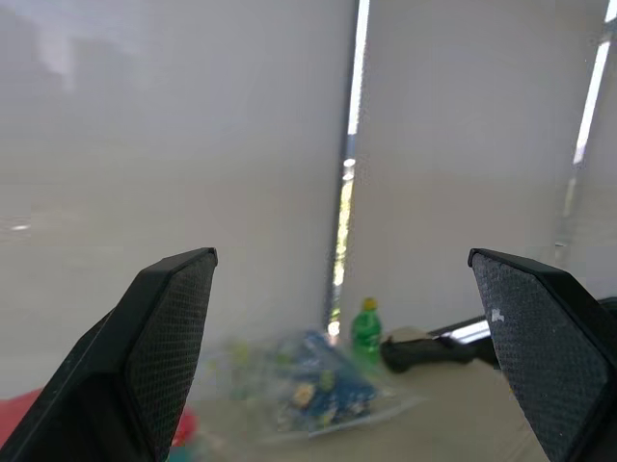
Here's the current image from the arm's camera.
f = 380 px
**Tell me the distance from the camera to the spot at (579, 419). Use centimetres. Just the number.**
6.4

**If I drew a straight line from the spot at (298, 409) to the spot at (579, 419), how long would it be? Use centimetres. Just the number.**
55.7

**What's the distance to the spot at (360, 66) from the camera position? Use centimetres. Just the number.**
81.1

